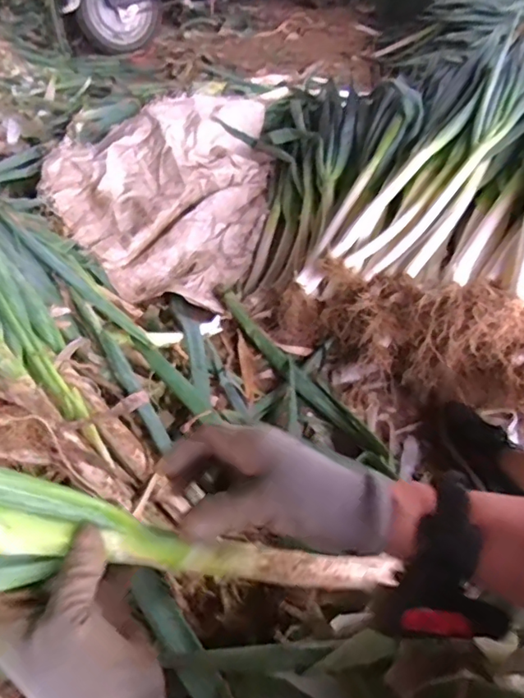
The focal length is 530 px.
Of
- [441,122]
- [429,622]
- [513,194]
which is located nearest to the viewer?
[429,622]

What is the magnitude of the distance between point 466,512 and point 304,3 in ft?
8.946

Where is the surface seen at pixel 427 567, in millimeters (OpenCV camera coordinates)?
(101, 134, 323)

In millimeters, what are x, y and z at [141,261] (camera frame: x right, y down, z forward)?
(-281, -205, 1233)

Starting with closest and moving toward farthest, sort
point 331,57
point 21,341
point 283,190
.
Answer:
point 21,341 < point 283,190 < point 331,57

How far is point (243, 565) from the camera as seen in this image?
377 mm

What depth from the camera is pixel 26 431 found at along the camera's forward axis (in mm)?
671

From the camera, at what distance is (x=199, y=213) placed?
4.336 ft

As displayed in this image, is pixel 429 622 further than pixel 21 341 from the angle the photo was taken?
No

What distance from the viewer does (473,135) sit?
3.560ft

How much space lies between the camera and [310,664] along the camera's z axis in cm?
56.4

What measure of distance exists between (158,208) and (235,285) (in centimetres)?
33.7

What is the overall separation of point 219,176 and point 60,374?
832 millimetres

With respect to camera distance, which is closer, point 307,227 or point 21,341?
point 21,341

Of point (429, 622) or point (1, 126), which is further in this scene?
point (1, 126)

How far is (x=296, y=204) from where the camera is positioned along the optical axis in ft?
4.253

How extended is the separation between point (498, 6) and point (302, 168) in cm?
98.9

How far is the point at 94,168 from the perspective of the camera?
1338mm

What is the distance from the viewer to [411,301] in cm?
90.8

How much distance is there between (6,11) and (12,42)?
0.529m

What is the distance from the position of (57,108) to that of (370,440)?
55.27 inches

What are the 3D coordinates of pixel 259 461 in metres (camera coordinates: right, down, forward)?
(-0.002, 0.074, 0.349)

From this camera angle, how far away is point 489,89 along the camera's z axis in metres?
1.164
